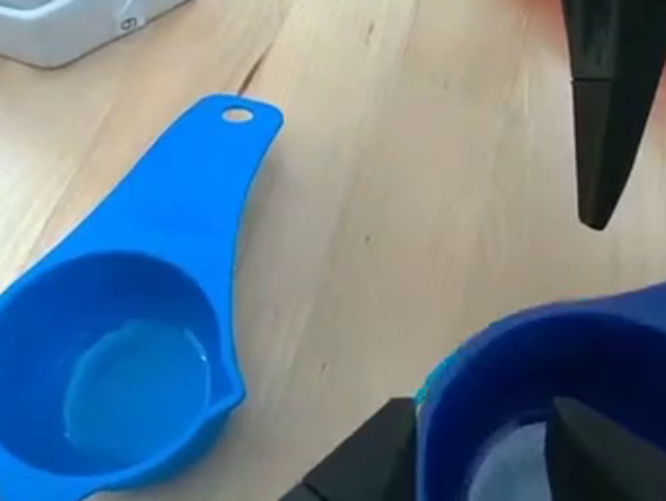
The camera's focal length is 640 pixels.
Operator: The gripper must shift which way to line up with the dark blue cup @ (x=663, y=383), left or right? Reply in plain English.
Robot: Looks like right.
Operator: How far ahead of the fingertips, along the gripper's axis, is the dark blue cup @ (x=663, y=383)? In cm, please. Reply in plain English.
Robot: Approximately 4.3 centimetres.
